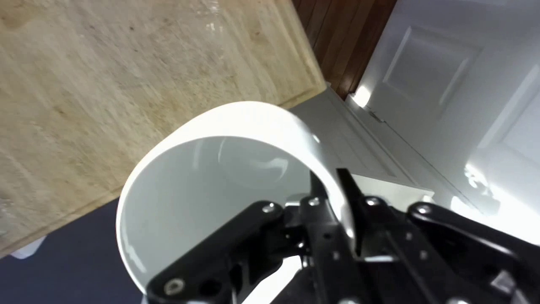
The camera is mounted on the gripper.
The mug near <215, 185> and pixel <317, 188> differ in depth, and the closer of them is pixel <317, 188>.
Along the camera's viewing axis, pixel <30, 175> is 44.3cm out.
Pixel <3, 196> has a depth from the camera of 45.4cm.
